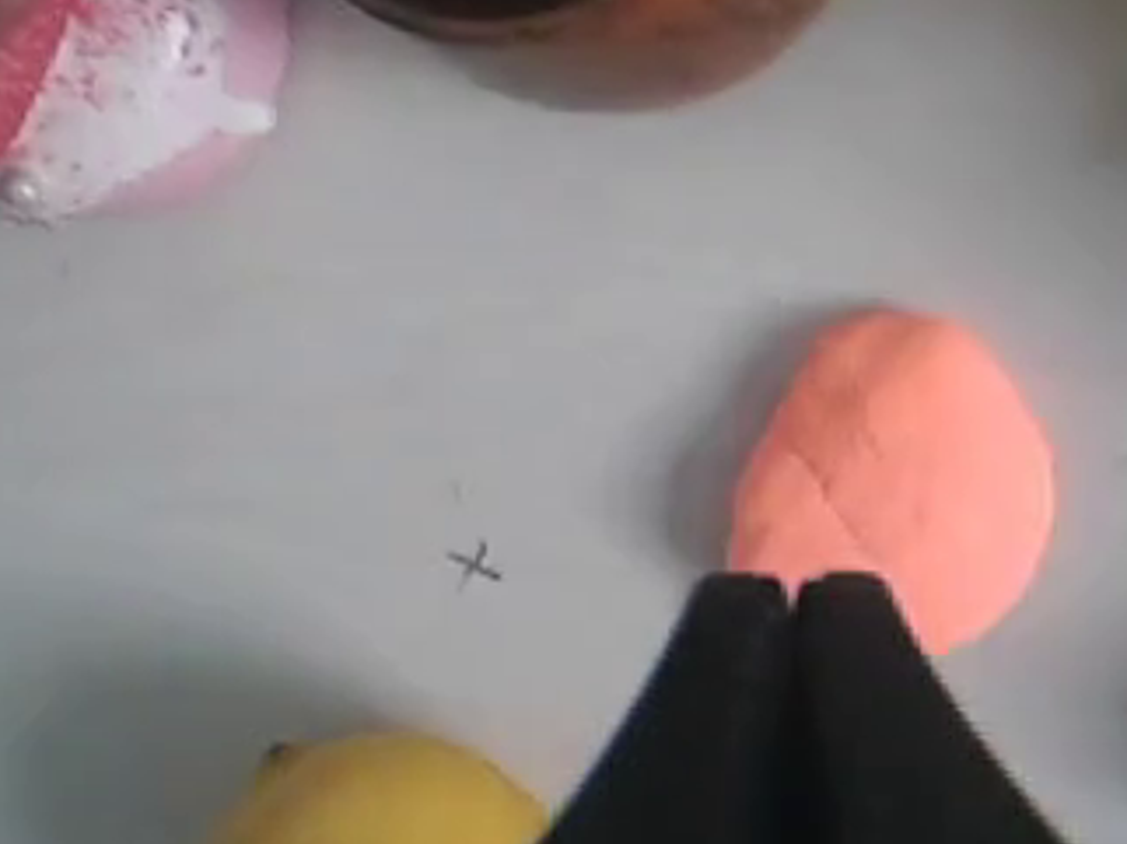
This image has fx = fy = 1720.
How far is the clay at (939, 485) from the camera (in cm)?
26.2
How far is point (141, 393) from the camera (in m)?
0.30
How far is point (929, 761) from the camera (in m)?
0.09
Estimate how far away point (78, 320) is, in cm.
30.8
